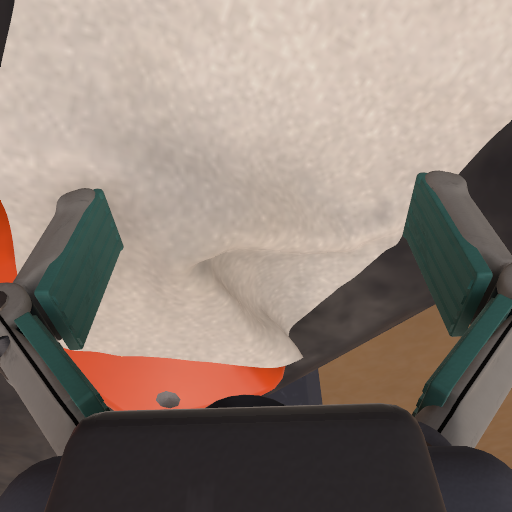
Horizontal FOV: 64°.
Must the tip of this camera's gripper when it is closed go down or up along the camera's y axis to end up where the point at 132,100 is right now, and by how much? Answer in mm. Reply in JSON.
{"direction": "up", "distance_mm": 41}

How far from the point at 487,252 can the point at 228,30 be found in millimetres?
123

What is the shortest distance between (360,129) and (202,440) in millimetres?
174

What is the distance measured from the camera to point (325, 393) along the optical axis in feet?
4.468

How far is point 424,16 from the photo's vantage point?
0.506 ft

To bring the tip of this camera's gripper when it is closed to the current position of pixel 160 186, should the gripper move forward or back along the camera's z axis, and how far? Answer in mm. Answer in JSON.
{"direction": "forward", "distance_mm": 18}

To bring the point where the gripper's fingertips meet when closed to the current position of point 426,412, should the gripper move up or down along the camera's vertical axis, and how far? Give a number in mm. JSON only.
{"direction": "down", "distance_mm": 45}

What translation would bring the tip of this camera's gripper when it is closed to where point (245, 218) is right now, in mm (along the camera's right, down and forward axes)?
(-6, -1, 39)

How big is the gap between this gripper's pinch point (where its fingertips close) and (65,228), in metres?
0.058

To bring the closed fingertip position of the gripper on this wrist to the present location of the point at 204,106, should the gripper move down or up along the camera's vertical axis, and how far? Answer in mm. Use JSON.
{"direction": "up", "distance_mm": 46}

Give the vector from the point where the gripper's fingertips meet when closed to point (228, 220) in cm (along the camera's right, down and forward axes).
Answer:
(-1.3, 0.0, 3.5)

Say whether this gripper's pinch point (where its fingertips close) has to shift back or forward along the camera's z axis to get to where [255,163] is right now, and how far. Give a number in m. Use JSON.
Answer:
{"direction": "forward", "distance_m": 0.051}

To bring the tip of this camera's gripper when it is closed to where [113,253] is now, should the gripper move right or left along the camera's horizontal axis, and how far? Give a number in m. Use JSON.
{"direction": "left", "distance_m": 0.048}

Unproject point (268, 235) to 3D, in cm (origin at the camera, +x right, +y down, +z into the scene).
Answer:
(0.6, -0.9, 18.5)

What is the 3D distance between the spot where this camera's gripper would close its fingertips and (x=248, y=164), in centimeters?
5.6

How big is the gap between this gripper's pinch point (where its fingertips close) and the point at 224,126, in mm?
57

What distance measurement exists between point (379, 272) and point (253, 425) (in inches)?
8.87

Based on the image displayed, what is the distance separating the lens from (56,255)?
10.6cm

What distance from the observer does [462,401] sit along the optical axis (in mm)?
73

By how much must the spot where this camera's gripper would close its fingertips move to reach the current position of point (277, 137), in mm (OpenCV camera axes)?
(8, -38, 50)
